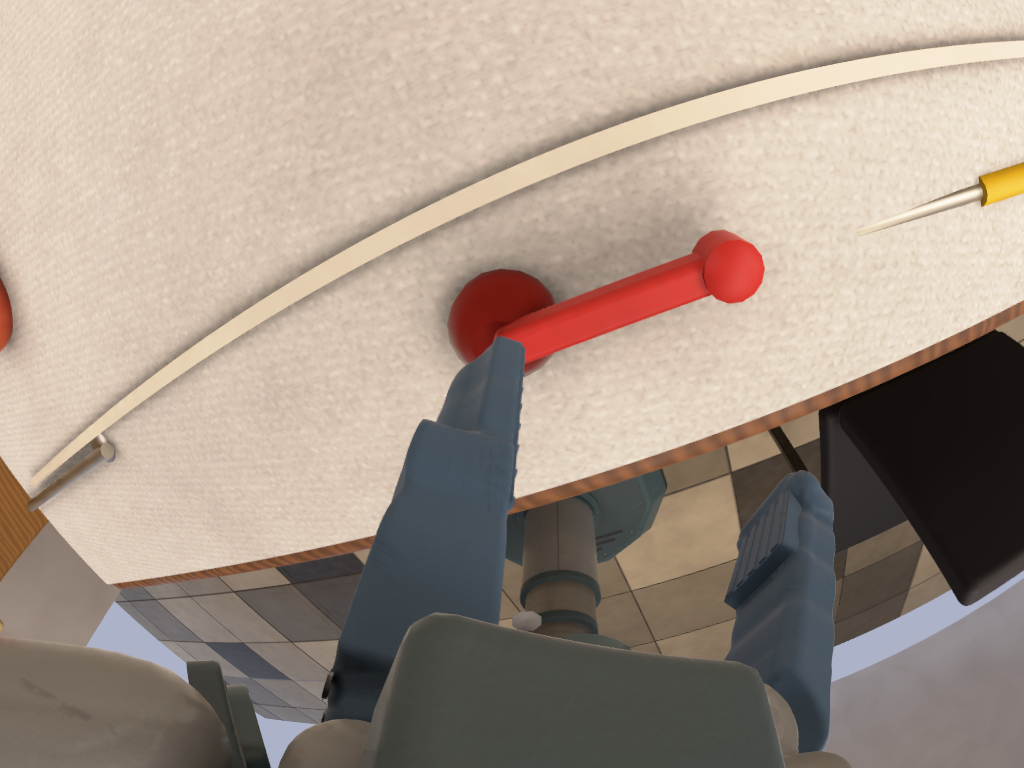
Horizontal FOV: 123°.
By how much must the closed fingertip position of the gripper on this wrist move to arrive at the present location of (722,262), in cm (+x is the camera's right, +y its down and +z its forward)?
(7.8, -4.6, 1.0)

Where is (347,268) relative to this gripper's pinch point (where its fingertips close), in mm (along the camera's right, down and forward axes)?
(-77, -55, 60)

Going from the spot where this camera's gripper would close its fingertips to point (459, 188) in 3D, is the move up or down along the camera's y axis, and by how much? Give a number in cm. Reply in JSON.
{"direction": "up", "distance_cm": 8.7}

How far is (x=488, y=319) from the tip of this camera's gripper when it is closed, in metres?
0.055

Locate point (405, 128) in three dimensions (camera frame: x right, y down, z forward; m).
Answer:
(-0.046, -0.111, 0.184)

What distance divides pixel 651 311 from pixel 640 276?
0.048ft

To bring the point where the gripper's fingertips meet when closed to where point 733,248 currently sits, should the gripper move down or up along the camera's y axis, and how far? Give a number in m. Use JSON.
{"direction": "up", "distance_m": 0.051}

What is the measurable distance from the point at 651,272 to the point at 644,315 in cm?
1.7

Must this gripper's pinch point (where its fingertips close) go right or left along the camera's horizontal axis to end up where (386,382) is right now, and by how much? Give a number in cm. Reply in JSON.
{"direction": "left", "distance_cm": 6.7}

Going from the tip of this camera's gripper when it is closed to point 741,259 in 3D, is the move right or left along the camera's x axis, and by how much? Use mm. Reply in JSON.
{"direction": "right", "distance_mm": 85}

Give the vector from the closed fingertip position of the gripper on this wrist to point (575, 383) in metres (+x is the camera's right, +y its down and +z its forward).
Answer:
(0.033, -0.002, 0.091)

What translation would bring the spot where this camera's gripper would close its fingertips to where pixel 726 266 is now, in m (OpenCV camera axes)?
(0.080, -0.045, 0.010)

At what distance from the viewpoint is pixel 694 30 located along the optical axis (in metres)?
0.154

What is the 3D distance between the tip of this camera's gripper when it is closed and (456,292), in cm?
8.8

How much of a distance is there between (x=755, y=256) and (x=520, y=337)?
0.097 metres

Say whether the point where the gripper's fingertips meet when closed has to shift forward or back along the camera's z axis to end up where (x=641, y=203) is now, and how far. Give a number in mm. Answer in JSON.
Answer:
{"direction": "forward", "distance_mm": 45}

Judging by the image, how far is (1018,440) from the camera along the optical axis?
0.378 metres

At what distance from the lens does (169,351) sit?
0.248 m

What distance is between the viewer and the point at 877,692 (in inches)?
72.40

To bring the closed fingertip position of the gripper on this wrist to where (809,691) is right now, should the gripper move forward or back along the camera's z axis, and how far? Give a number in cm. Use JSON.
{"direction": "back", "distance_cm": 8.7}
